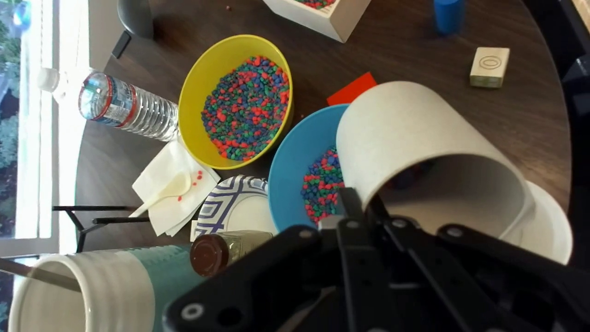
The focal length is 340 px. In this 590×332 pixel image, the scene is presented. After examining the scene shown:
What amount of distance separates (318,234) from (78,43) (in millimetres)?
1272

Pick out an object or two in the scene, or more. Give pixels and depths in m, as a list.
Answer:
- blue bowl (286, 171): 0.403 m
- yellow bowl (196, 91): 0.483 m

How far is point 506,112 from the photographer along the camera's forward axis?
348 millimetres

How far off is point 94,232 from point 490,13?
27.72 inches

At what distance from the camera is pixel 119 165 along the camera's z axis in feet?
2.02

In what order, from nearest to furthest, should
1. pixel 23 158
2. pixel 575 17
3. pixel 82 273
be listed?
pixel 82 273 → pixel 575 17 → pixel 23 158

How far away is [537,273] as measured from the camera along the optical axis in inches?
3.93

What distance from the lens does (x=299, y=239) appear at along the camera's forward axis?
0.12 m

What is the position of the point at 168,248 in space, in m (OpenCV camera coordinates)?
(-0.173, 0.107, 0.455)

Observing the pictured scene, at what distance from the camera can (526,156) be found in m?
0.34

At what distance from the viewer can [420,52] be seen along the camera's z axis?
15.81 inches

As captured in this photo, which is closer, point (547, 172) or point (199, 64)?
point (547, 172)

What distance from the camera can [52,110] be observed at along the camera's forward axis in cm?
109.2

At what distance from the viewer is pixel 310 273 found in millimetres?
122

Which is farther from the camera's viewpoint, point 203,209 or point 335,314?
point 203,209

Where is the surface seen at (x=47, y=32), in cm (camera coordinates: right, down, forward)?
(-84.1, -46.0, 113.9)

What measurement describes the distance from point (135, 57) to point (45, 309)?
1.472 feet

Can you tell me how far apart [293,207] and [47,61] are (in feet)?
3.79
